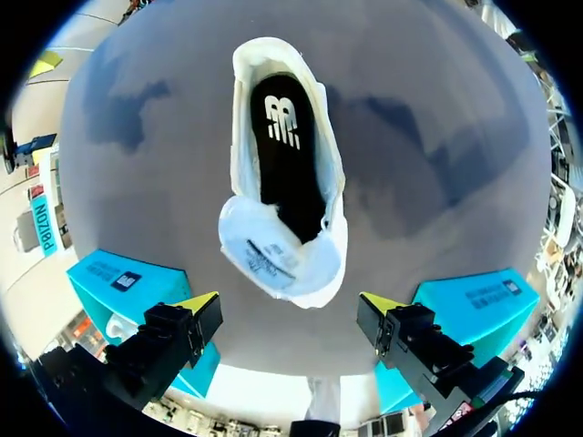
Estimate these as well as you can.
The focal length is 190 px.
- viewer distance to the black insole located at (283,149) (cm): 18.3
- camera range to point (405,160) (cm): 20.4
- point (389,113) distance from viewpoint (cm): 18.6
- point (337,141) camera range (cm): 20.8
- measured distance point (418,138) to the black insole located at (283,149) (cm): 17.6
